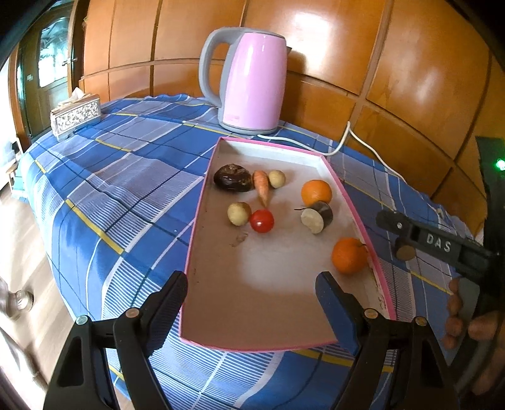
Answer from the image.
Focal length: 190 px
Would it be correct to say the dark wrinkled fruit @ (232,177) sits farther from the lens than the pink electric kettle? No.
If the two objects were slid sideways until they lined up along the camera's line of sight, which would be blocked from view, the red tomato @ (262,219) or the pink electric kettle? The pink electric kettle.
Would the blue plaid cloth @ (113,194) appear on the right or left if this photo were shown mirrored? Right.
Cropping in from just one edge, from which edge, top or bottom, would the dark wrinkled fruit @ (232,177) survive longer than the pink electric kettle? Top.
